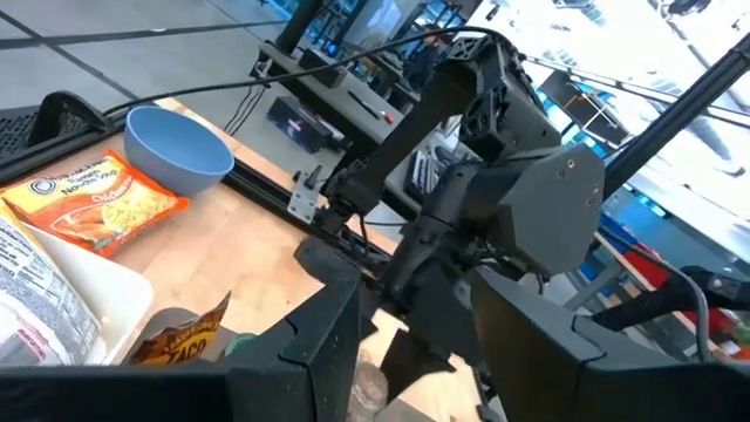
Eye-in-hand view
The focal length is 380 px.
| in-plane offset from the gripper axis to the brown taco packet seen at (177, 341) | Left 15.3 cm; down 12.1 cm. |
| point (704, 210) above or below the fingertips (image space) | Above. |
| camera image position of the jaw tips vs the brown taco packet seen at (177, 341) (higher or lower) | Higher. |
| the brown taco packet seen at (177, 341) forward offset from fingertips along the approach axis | 12.4 cm. |
